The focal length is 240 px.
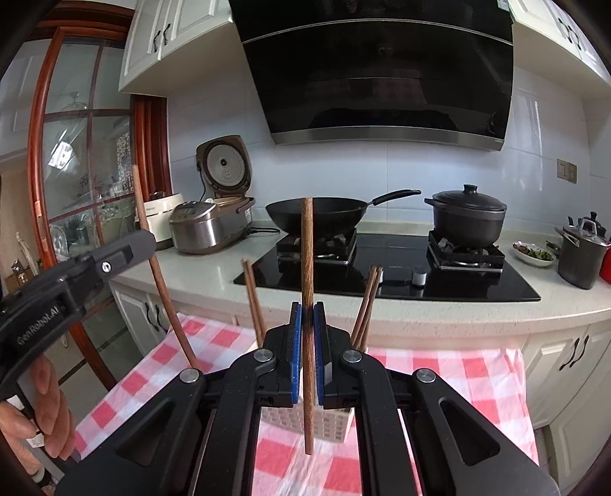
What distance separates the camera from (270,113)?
75.1cm

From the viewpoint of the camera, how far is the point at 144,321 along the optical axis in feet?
2.481

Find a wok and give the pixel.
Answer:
[317,216]

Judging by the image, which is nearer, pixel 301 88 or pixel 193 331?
pixel 193 331

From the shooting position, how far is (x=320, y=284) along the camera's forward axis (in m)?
0.548

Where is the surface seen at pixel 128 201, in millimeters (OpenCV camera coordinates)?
(-1139, -327, 1169)

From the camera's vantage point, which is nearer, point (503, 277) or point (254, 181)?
point (503, 277)

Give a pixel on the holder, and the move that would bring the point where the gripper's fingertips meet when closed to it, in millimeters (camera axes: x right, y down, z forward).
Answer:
(336,424), offset (36, 180, 109)

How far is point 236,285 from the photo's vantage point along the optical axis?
0.574m

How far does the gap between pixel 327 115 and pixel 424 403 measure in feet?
2.771

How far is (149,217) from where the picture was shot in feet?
2.703

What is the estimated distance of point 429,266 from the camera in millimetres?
582

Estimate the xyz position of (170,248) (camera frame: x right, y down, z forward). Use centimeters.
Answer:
(-59.7, -1.8, 91.1)

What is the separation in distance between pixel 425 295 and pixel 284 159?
0.785m

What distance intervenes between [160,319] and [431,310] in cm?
81.3

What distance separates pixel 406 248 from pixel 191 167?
3.667 feet

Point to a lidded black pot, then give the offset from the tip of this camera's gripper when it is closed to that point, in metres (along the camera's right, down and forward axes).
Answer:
(468, 221), offset (0.405, -0.113, 0.361)

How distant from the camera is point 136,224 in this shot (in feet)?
2.767

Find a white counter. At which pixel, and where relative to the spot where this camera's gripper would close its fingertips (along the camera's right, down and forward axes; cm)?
(199, 275), offset (-31.8, 3.1, 51.3)

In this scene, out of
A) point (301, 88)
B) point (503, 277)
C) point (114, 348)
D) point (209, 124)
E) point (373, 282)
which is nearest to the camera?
point (373, 282)

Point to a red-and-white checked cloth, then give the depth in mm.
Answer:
[458, 366], 361 mm

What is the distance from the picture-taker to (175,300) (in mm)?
580
